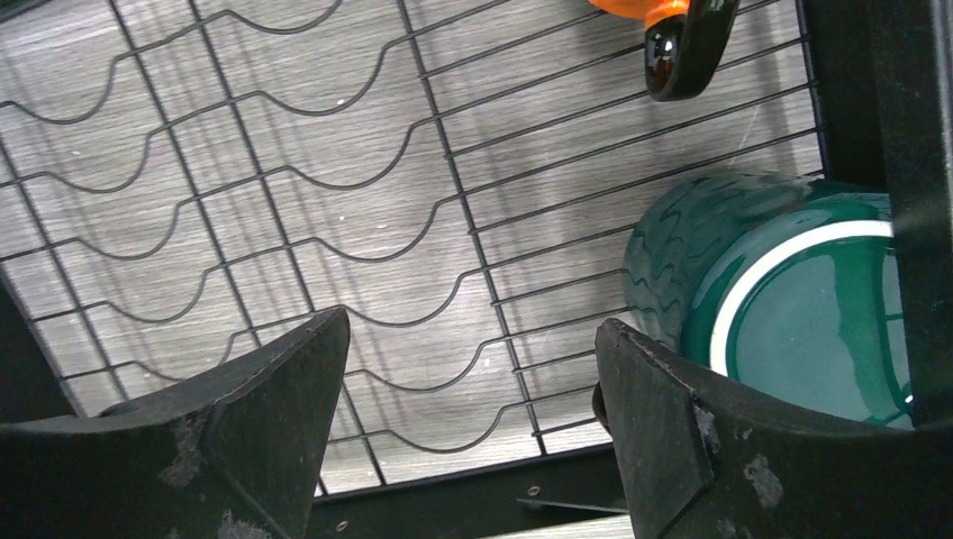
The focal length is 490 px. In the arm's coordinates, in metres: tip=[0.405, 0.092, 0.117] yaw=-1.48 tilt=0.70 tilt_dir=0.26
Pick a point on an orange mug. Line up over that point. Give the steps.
Orange mug: at (686, 73)
Spot straight below the gripper: (496, 275)
Offset right in the picture ≈ 0.064 m
Offset up in the picture ≈ 0.076 m
Picture right, in the arm's axes = (cos(yaw), sin(yaw)) = (cos(-1.48), sin(-1.48)) = (0.091, -0.996)
Picture up, in the arm's axes = (-sin(yaw), cos(yaw)) = (0.996, 0.091)
Move = offset right · picture right + offset up · picture up = 0.064 · (0.091, -0.996) + 0.076 · (0.996, 0.091) = (0.082, -0.057) m
Target = tip + move = (0.405, 0.092) + (0.082, -0.057) = (0.487, 0.035) m
Length of the move = √(0.082² + (-0.057)²) = 0.100 m
Already lined up (within 0.02 m)? 0.100 ≥ 0.02, so no
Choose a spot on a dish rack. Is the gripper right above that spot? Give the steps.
Dish rack: at (401, 160)
Spot straight below the gripper: (496, 275)
Offset right in the picture ≈ -0.043 m
Offset up in the picture ≈ 0.052 m
Picture right, in the arm's axes = (cos(yaw), sin(yaw)) = (cos(-1.48), sin(-1.48)) = (0.091, -0.996)
Picture up, in the arm's axes = (-sin(yaw), cos(yaw)) = (0.996, 0.091)
Move = offset right · picture right + offset up · picture up = -0.043 · (0.091, -0.996) + 0.052 · (0.996, 0.091) = (0.048, 0.048) m
Target = tip + move = (0.405, 0.092) + (0.048, 0.048) = (0.453, 0.140) m
Length of the move = √(0.048² + 0.048²) = 0.068 m
Lined up (within 0.02 m)? 0.068 ≥ 0.02, so no
